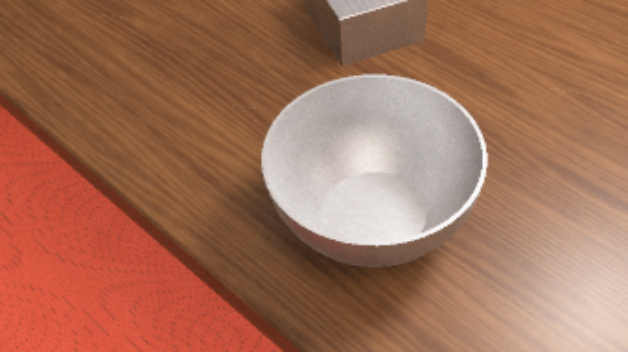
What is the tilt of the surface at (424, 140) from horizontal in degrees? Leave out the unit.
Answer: 60
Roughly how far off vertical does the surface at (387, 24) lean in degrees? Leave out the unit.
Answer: 0
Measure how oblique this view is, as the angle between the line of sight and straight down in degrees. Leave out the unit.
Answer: 39
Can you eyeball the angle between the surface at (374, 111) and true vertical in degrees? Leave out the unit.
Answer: 20
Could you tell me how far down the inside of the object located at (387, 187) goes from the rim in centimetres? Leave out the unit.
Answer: 5
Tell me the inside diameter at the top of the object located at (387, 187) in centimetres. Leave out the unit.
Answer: 11
